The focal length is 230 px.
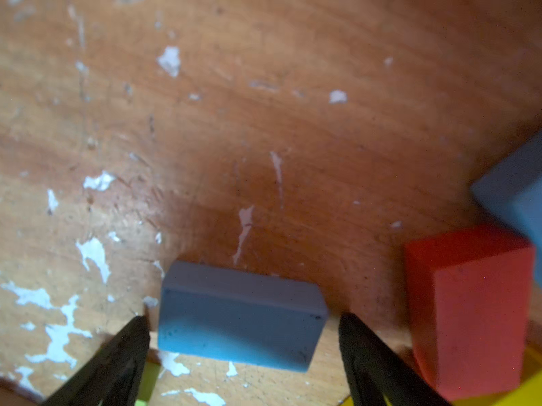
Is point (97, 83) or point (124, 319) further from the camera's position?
point (124, 319)

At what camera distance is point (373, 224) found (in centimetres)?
8.7

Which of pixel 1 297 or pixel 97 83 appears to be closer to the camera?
pixel 97 83

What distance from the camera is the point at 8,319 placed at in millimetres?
90

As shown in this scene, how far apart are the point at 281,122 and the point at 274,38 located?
0.02 metres

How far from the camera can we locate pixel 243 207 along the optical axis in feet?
0.27

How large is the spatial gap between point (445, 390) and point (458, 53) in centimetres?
11.0

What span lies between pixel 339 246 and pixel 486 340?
0.185 feet

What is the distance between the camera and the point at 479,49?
0.07m

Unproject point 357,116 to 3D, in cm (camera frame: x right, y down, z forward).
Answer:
(2.6, -2.5, 7.4)

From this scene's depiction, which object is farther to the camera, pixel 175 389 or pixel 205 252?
pixel 175 389

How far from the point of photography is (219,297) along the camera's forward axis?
3.02 inches

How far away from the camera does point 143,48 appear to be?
62 mm

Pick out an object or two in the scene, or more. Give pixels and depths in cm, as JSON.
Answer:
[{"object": "red block", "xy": [465, 309], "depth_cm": 8.3}, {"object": "loose blue block", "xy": [240, 317], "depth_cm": 7.9}]

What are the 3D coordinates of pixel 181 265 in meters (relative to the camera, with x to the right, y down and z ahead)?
(-0.035, 0.022, 0.084)

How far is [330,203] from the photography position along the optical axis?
83 mm

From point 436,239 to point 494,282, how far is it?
18 mm

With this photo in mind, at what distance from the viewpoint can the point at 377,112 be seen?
0.07 metres
